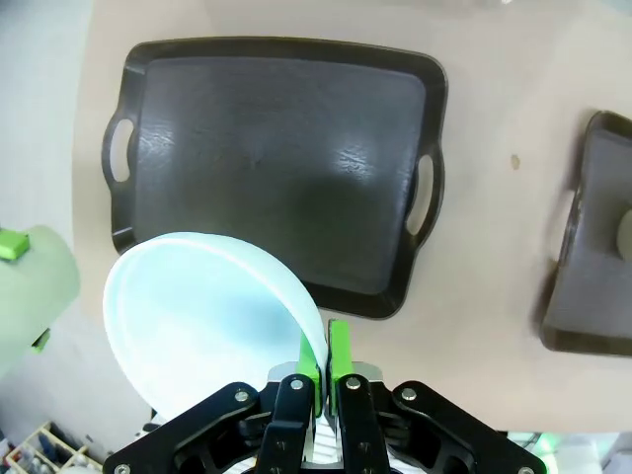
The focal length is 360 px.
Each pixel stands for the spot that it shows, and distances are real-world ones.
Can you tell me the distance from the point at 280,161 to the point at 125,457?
351mm

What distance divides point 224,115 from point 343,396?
1.207ft

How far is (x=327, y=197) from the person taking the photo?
391 mm

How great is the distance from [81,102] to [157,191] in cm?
20.9

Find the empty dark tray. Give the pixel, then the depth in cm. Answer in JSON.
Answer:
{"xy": [277, 168], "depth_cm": 39.4}

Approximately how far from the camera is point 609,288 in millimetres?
342

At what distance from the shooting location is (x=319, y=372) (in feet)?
0.399

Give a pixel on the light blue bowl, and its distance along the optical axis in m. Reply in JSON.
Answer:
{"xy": [202, 320], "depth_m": 0.179}

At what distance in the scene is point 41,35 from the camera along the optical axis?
1173mm

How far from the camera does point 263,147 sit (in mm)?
391

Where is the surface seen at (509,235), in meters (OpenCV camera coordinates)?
(0.215, -0.010, 0.363)

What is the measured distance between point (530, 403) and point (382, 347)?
239 mm

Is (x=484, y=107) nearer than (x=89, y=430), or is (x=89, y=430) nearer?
(x=484, y=107)

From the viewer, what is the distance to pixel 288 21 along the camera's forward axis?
351 mm

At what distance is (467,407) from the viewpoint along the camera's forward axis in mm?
427

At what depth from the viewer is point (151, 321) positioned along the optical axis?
17.4 cm

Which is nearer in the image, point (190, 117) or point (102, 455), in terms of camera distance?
point (190, 117)

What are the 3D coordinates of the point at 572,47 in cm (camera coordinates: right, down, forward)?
(29.0, -22.4, 28.8)

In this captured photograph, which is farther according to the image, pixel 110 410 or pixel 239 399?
pixel 110 410
